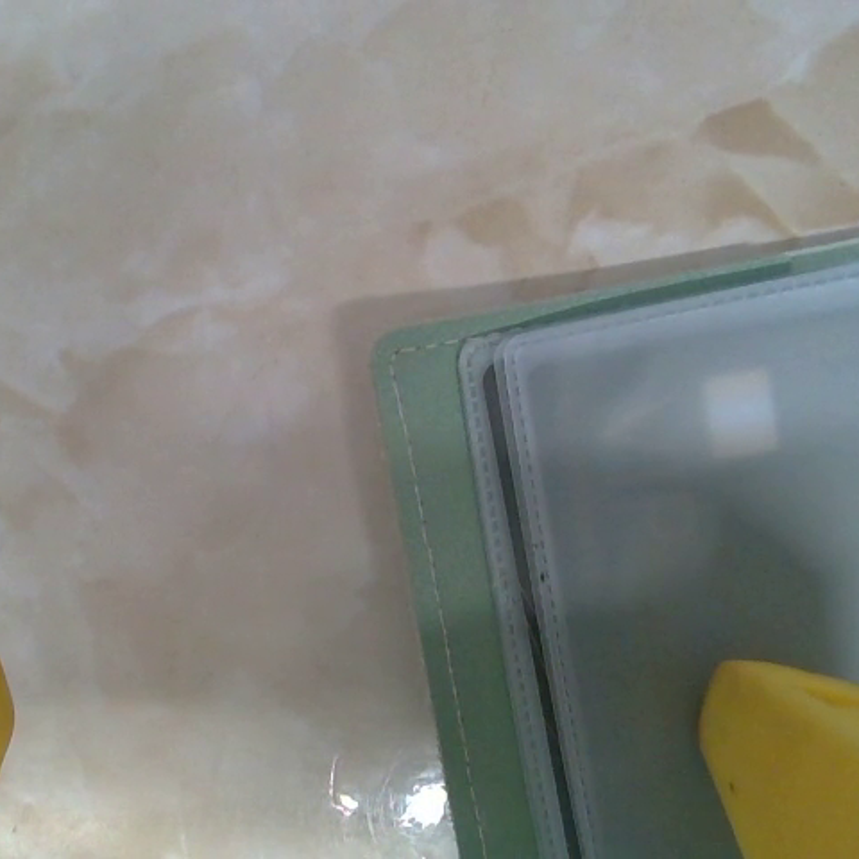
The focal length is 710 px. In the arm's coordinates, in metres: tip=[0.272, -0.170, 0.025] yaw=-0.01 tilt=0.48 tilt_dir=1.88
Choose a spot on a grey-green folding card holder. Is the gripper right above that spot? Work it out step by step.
Grey-green folding card holder: at (532, 765)
Spot straight below the gripper: (374, 654)
Error right in the picture ≈ 0.023 m
Error up in the picture ≈ -0.012 m
Picture right, in the arm's axes = (cos(yaw), sin(yaw)) = (cos(-0.01), sin(-0.01)) = (1.000, -0.010)
Picture up, in the arm's axes = (-sin(yaw), cos(yaw)) = (0.010, 1.000)
Move = error right · picture right + error up · picture up = 0.023 · (1.000, -0.010) + (-0.012) · (0.010, 1.000) = (0.023, -0.012) m
Goal = tip + move = (0.272, -0.170) + (0.023, -0.012) = (0.295, -0.182) m
Distance to move = √(0.023² + (-0.012)²) = 0.026 m
Lined up (within 0.02 m)? 0.026 ≥ 0.02, so no
